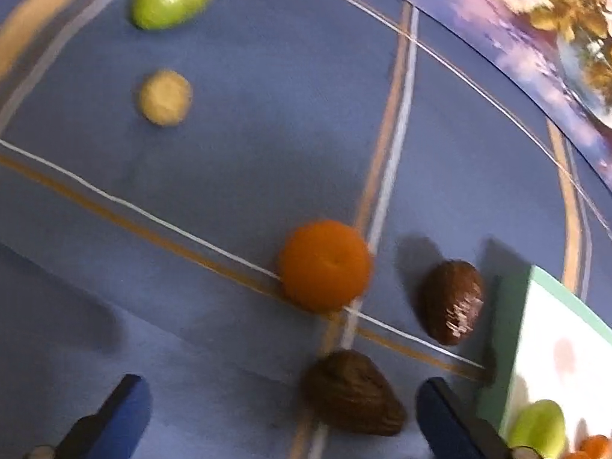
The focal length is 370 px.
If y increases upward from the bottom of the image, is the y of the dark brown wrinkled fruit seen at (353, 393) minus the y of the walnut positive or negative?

Negative.

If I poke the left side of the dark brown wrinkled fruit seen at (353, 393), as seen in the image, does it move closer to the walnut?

No.

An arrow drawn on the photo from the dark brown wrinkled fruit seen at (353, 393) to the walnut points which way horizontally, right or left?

Left.

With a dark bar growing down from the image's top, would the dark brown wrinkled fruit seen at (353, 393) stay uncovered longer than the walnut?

Yes.

